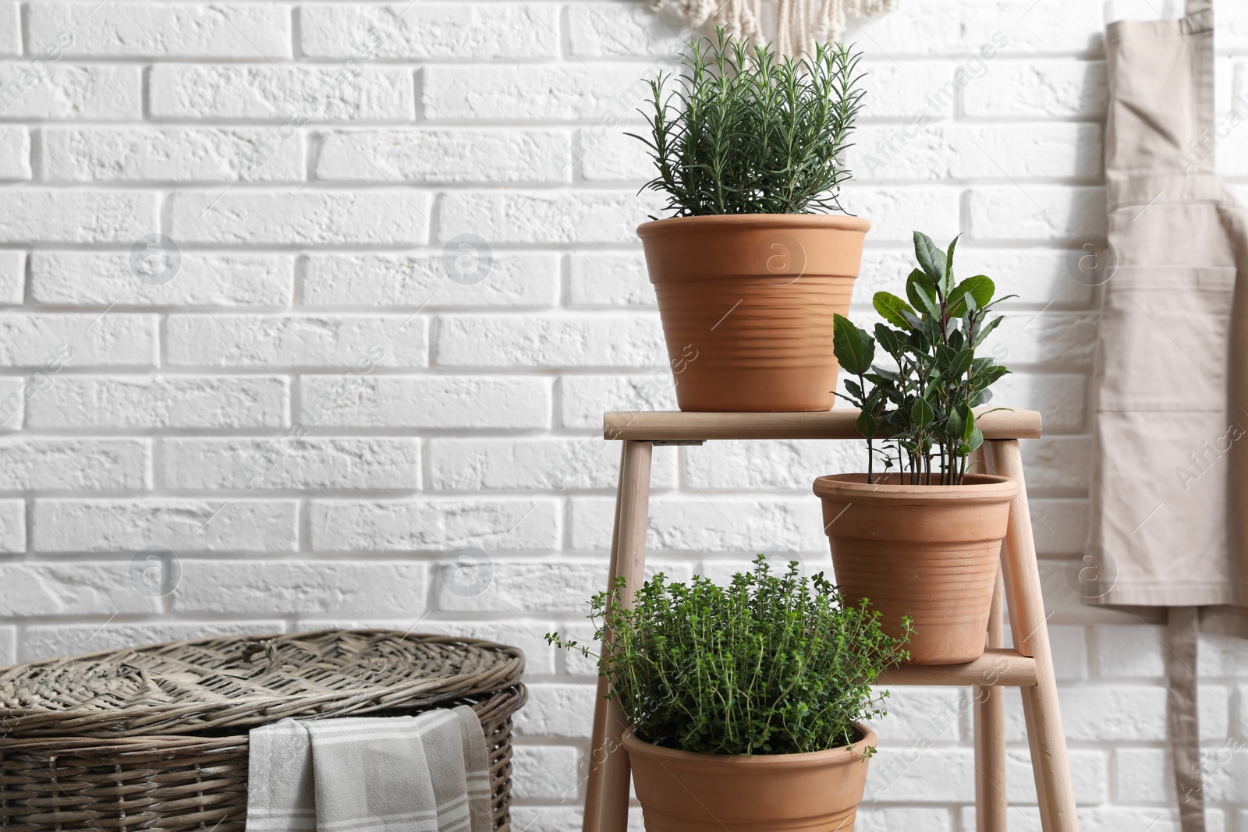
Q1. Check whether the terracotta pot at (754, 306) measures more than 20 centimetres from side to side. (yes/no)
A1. No

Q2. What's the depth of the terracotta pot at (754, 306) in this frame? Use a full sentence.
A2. The z-distance from the camera to the terracotta pot at (754, 306) is 105.0 centimetres.

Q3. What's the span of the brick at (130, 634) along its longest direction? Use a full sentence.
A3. Taking its longest dimension, the brick at (130, 634) measures about 24.8 centimetres.

